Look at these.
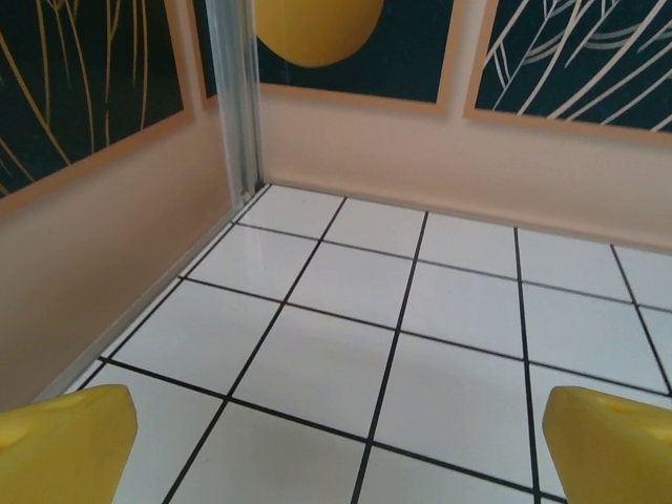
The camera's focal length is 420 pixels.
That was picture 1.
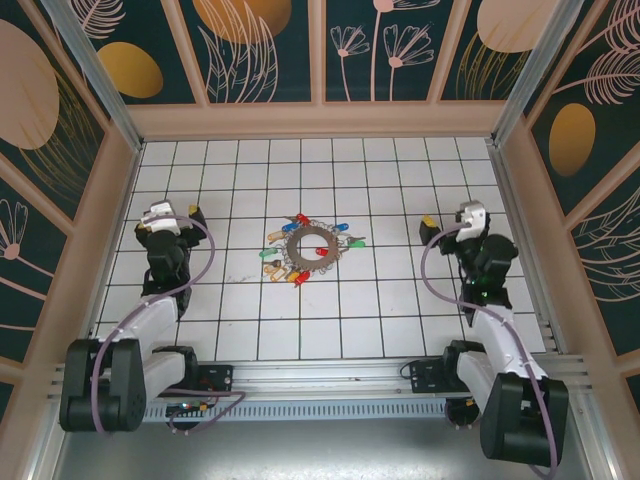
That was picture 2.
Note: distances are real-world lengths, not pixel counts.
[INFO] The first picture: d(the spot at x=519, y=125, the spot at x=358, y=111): 0.181 meters
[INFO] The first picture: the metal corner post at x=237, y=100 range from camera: 0.504 meters
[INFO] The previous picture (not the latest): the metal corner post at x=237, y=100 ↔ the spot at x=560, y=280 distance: 0.410 meters
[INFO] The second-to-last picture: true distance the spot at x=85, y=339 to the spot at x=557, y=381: 0.377 meters
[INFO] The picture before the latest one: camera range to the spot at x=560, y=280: 0.395 meters
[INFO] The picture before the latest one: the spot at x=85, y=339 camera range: 0.350 meters
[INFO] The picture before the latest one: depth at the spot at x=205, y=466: 0.245 meters
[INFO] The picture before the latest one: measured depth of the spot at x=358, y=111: 0.495 meters
